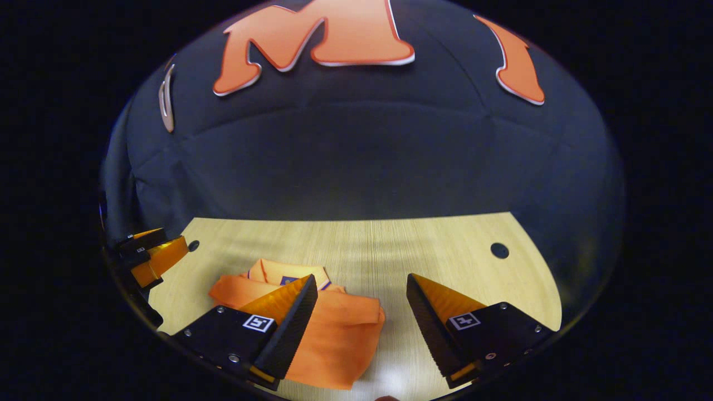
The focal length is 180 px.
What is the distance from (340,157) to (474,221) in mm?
391

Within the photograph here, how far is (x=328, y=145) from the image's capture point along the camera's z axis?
1.016ft

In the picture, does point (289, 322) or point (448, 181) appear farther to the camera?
point (448, 181)

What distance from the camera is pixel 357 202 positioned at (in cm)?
41.2

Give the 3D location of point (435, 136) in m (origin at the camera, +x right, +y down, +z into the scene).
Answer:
(0.143, -0.144, 0.281)

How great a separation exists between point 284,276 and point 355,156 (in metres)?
0.306

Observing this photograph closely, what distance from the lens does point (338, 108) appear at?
257mm

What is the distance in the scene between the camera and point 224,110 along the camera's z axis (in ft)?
0.786

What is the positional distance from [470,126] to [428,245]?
0.298 meters

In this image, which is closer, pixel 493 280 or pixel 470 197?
pixel 493 280

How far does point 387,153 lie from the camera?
0.317 m

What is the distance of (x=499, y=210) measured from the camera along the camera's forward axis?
1.333ft

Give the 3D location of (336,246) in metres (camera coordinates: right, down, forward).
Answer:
(-0.046, 0.103, 0.391)

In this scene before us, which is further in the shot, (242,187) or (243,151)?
(242,187)

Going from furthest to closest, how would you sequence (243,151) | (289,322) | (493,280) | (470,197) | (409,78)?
1. (470,197)
2. (243,151)
3. (493,280)
4. (409,78)
5. (289,322)

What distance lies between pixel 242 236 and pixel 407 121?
1.695 ft

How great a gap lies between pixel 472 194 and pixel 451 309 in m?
0.384

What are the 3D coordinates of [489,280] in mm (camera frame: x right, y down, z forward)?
(270, 172, 258)

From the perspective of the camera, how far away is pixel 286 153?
1.062 ft

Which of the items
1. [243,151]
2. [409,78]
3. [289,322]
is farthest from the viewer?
[243,151]

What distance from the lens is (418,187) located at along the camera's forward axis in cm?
37.1

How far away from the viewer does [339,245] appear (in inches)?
15.51

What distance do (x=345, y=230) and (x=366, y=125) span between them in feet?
0.915
